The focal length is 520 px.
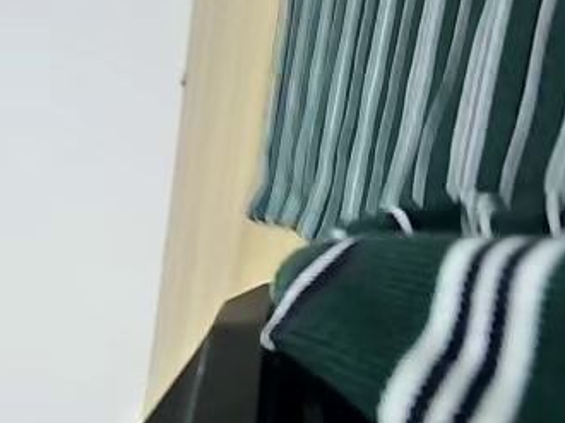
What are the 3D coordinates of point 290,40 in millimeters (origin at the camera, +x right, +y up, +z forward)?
(5, 115, 359)

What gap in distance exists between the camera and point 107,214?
2.308 ft

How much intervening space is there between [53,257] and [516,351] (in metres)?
0.72

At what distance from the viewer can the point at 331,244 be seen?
7.8 cm

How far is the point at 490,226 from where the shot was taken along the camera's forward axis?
0.15m

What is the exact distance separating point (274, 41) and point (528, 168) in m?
0.27

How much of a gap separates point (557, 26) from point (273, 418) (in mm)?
135

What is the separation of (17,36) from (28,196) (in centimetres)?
19.0

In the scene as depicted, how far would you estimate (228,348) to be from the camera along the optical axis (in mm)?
71

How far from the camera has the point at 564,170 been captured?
0.453ft

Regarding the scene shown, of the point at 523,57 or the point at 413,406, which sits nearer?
the point at 413,406

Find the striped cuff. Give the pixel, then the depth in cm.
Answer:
(440, 346), 6.0 cm

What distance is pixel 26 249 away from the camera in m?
0.68

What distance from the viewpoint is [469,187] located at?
16.7cm

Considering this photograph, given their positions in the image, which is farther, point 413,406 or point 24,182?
point 24,182

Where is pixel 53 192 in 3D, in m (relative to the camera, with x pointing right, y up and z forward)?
(-0.297, 0.024, 0.673)

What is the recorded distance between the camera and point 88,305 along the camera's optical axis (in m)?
0.72

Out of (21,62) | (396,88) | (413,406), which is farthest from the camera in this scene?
(21,62)
